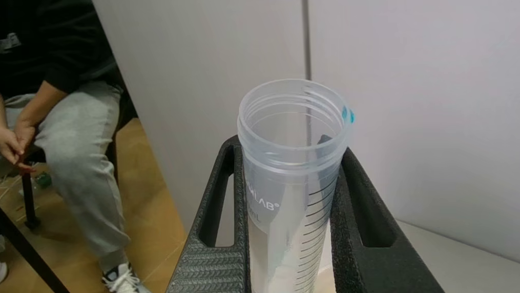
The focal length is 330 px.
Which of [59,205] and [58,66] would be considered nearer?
[58,66]

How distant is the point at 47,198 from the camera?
1.685 meters

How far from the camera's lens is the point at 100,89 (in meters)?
1.070

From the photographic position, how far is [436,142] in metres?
0.288

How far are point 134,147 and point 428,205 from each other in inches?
72.40

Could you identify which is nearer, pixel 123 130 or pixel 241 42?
pixel 241 42

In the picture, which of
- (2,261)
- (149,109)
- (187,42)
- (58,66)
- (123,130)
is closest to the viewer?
(187,42)

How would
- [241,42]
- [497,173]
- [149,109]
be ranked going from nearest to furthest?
[497,173], [241,42], [149,109]

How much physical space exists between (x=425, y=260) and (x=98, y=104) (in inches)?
39.43

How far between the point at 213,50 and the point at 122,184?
1.447 metres

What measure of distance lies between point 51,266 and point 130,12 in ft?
4.150

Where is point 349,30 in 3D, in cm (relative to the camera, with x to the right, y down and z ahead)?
(7.5, -9.8, 28.1)

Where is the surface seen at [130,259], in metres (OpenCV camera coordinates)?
(-0.508, 0.442, 1.274)

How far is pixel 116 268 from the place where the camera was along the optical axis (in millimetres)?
1040

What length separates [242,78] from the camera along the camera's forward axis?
0.401m

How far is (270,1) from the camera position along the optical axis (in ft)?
1.025

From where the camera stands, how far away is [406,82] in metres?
0.274

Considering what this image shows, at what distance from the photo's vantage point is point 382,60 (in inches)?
10.92

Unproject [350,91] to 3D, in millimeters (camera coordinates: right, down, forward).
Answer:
(85, -51, 312)

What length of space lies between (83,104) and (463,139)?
101.6 centimetres

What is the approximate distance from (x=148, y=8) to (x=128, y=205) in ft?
4.144

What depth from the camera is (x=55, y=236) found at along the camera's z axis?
145.9 centimetres

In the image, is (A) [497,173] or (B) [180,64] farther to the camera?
(B) [180,64]
